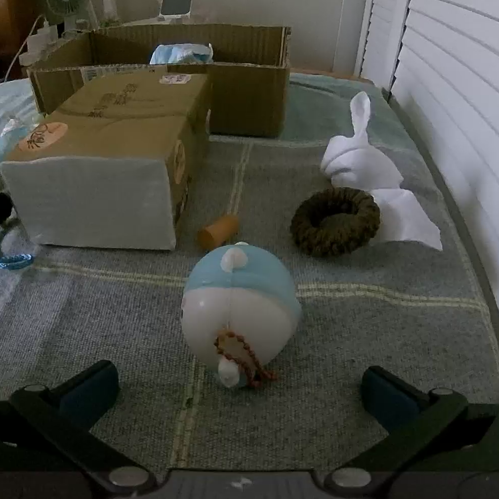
Is the pixel column number of the round plush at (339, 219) lower than that of the image's centre column?
Answer: no
Which side edge of the image, right or left, would the round plush reach first if pushed sideways along the shortest route out?
Answer: right
